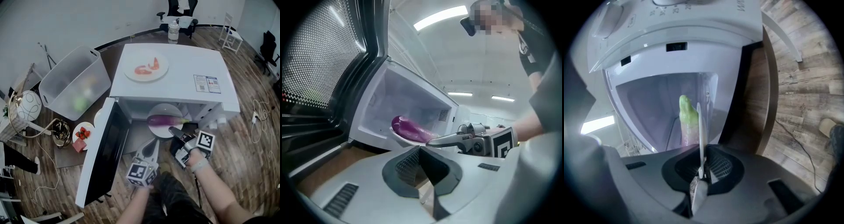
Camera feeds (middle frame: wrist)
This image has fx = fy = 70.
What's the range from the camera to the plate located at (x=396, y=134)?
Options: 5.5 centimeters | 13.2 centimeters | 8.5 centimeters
13.2 centimeters
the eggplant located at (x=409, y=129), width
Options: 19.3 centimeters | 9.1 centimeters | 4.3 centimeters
4.3 centimeters
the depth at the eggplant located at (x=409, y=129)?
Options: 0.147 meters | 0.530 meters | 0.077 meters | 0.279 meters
0.147 meters
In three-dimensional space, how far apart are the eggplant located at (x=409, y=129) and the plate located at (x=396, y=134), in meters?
0.031 meters
